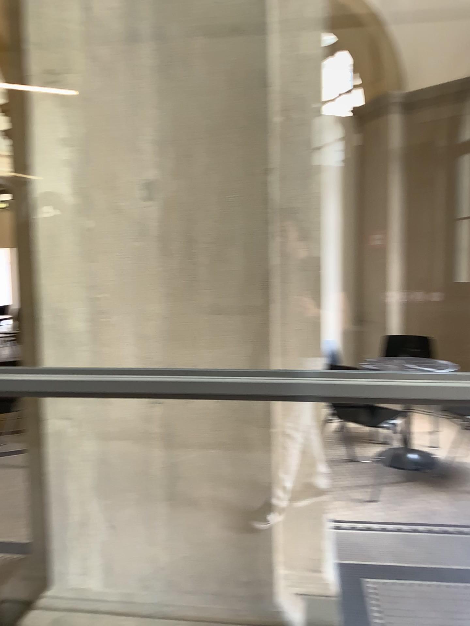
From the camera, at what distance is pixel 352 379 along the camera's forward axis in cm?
134

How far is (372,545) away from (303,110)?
2.14 metres

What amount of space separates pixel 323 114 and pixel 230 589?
172 centimetres

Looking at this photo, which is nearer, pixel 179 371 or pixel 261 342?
pixel 179 371

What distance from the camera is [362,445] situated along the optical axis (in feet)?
13.2

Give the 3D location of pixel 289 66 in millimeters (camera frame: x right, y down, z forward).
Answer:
(187, -868, 1840)

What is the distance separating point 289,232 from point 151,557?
1272mm

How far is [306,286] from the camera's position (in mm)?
1882

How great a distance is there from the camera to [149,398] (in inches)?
67.6

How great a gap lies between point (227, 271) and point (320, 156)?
0.54 meters

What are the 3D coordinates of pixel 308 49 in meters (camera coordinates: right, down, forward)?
(0.26, -0.93, 1.84)

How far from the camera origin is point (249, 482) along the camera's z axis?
5.94 ft

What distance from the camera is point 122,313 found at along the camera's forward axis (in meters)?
1.81

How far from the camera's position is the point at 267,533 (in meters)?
1.82

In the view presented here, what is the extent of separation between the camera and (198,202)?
175 cm

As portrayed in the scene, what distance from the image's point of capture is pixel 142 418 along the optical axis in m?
1.84

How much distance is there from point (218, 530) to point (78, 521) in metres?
0.52

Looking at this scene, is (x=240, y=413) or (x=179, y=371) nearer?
(x=179, y=371)

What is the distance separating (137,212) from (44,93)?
0.52 metres

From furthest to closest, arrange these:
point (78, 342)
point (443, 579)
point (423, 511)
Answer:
point (423, 511)
point (443, 579)
point (78, 342)

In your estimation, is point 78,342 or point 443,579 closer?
point 78,342

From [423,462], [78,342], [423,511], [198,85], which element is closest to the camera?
[198,85]

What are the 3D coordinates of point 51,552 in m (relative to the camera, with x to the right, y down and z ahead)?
(-0.70, 0.91, 1.97)
